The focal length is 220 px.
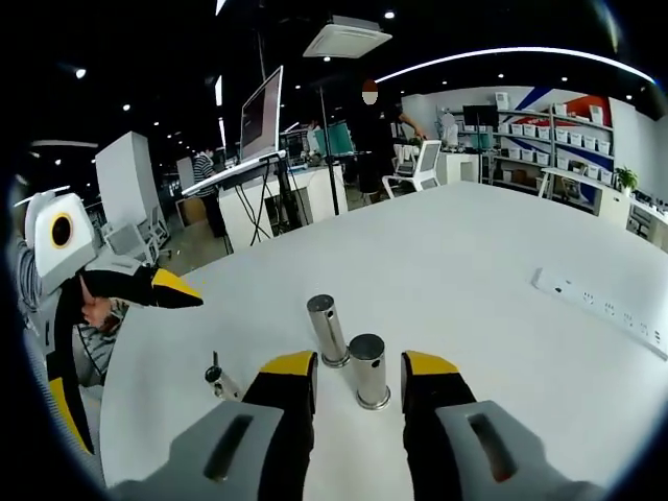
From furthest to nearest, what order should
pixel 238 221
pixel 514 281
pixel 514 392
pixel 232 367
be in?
pixel 238 221, pixel 514 281, pixel 232 367, pixel 514 392

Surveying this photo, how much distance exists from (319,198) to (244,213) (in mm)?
692

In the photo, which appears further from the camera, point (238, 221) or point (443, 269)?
point (238, 221)

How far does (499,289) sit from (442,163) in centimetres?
334.2

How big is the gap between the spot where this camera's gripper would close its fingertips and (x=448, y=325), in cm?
11.5

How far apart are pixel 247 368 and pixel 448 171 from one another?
11.516 ft

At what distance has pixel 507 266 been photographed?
0.25m

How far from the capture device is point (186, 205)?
3.85m

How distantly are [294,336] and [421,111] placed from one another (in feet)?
21.27

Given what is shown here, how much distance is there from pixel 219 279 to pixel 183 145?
17.184 ft

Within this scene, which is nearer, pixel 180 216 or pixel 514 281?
pixel 514 281

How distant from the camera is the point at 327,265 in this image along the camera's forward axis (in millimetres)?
329

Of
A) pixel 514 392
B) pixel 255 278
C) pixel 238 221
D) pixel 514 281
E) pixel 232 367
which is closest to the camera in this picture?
pixel 514 392

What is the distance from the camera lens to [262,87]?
0.47 m

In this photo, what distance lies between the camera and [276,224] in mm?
2335

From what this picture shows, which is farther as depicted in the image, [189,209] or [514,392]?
[189,209]

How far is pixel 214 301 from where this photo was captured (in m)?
0.28

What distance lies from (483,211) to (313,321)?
0.50 meters

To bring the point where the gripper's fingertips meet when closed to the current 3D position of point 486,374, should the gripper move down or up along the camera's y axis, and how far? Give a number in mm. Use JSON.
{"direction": "down", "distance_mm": 34}

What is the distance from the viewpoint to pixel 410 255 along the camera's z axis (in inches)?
12.75

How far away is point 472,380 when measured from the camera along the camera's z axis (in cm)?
13.3

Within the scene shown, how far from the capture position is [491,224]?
387mm

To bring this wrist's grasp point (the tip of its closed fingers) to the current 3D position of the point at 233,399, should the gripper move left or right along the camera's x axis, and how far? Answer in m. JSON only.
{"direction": "left", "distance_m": 0.077}

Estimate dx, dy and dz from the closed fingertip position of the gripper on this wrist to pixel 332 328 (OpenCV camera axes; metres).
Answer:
(-0.015, -0.009, 0.028)

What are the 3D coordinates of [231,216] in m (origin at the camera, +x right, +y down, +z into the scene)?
(-1.016, -0.342, 1.724)

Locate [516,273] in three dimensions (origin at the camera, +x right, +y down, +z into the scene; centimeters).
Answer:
(22.9, 2.5, 23.7)

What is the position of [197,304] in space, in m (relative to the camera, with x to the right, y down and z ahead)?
(-0.117, 0.038, 0.141)
